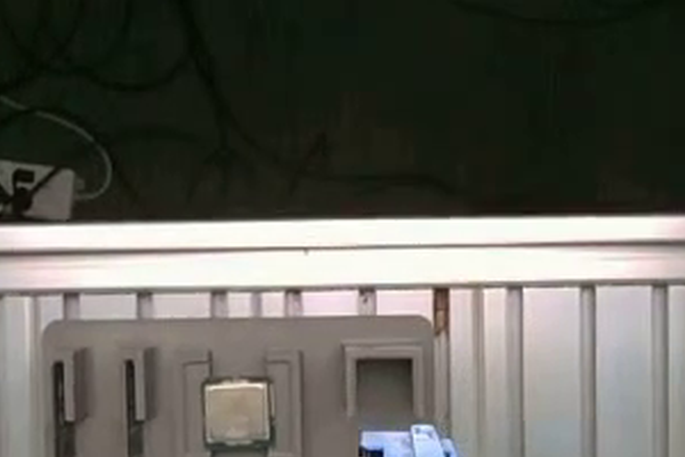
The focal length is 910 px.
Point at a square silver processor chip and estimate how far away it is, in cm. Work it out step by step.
Pixel: (236, 405)
Edges: (204, 413), (272, 413)
Apparent span = 272 - 204 = 68 px
Physical span ≈ 3.6 cm
Depth = focal length · physical span / apparent span = 910 · 3.6 / 68 = 48.2 cm
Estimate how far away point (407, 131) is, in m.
1.327
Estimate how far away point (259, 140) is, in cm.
132.2
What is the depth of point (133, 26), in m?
1.315
